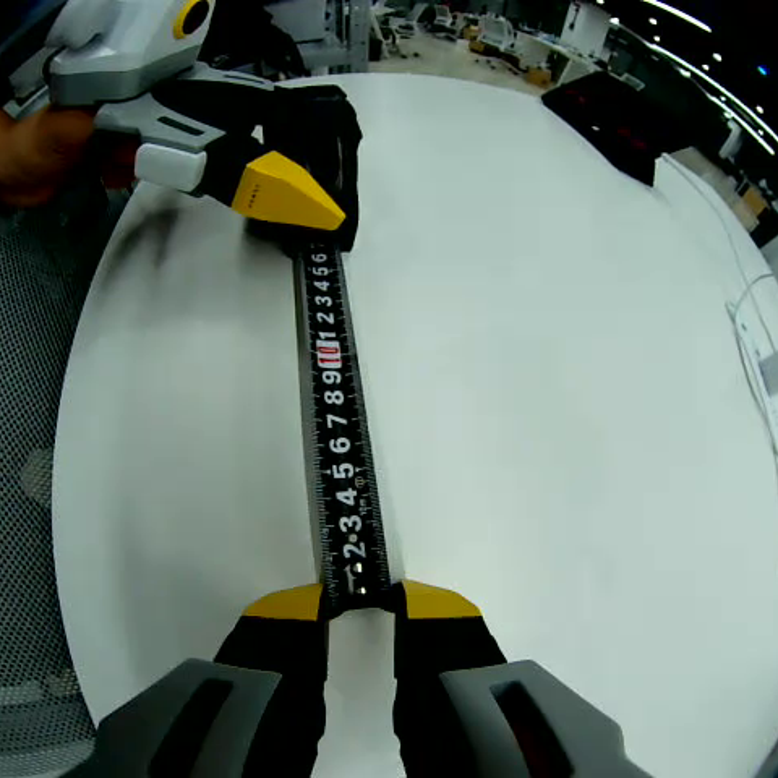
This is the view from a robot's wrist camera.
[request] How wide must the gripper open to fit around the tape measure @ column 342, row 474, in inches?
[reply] 0.9 inches
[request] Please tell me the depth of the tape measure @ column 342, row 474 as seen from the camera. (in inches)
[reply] 4.7 inches
